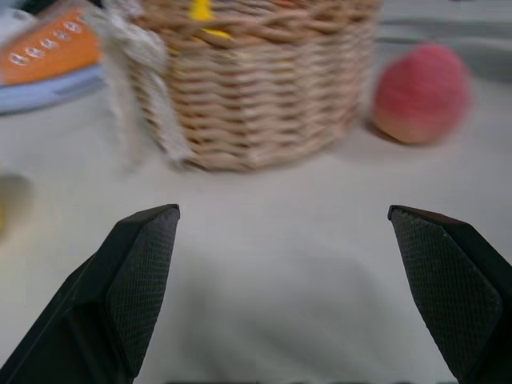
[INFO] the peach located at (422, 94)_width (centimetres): 6.6
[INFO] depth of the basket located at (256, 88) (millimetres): 187
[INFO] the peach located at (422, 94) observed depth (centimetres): 21.3
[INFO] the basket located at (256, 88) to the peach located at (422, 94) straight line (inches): 4.6
